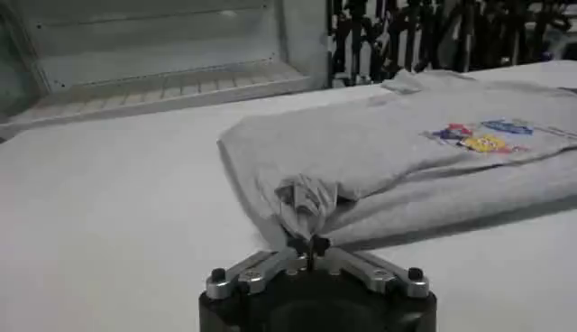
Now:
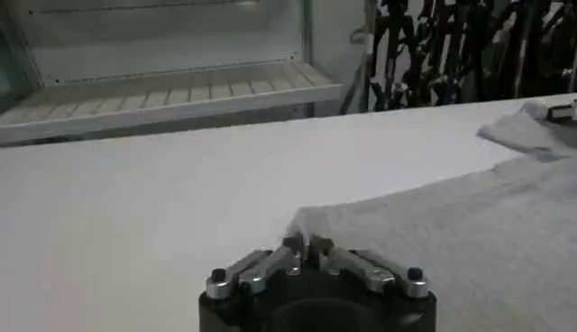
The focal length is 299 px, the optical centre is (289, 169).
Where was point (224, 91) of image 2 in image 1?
[211, 87]
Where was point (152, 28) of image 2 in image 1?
[146, 36]
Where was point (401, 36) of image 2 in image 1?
[362, 35]
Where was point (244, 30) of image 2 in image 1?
[227, 35]
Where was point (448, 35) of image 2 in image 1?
[403, 33]
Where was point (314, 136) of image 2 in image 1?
[279, 106]
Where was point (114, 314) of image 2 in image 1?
[148, 194]
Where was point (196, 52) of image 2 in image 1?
[185, 56]
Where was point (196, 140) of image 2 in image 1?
[191, 113]
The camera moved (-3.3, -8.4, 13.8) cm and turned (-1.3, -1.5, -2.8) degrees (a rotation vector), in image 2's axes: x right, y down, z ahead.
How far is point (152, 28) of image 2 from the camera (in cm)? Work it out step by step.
Match in image 1: (146, 36)
Lens distortion: small
Without the rotation = (146, 36) rotated by (1.3, 1.5, 2.8) degrees = (161, 23)
Shift in x = 161 - 152 = 9 px, too small to triangulate
Estimated depth ≈ 96.8 cm
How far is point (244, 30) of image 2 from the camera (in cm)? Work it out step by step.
Match in image 1: (227, 35)
Lens distortion: small
Without the rotation = (227, 35) rotated by (1.3, 1.5, 2.8) degrees = (241, 25)
Shift in y = 25 - 30 = -5 px, too small to triangulate
Estimated depth ≈ 103.9 cm
